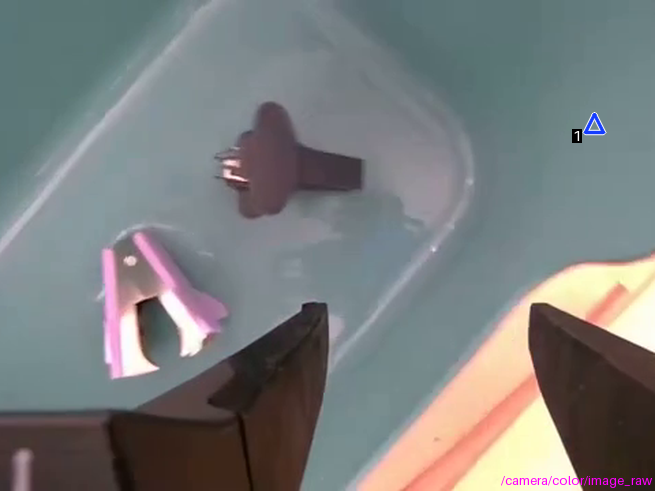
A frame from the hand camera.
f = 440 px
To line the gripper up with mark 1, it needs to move 4.1 cm right.
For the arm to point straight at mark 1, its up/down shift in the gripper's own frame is 4.7 cm up.
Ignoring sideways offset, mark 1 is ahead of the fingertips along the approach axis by 2.0 cm.
